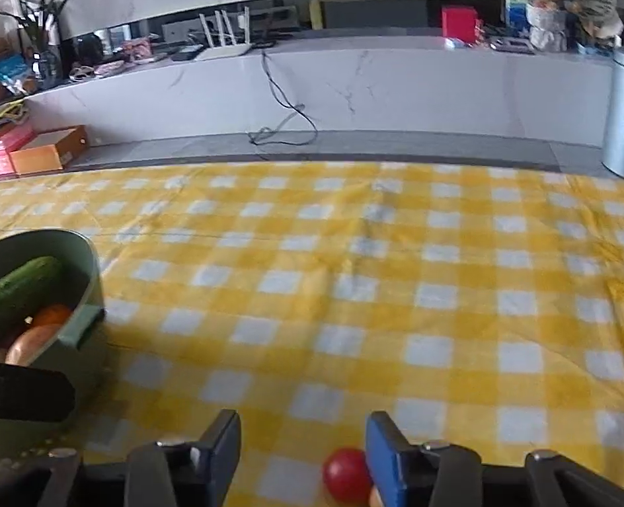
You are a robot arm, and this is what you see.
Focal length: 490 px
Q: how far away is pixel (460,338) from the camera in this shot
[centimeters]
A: The depth is 32.8 cm.
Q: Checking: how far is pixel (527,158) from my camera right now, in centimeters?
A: Maybe 147.7 cm.
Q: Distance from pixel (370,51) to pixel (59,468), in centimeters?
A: approx 168.8 cm
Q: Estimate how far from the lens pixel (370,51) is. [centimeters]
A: It's roughly 158.0 cm from the lens.
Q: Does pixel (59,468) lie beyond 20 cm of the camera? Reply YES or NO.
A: NO
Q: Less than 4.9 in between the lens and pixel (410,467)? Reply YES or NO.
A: YES
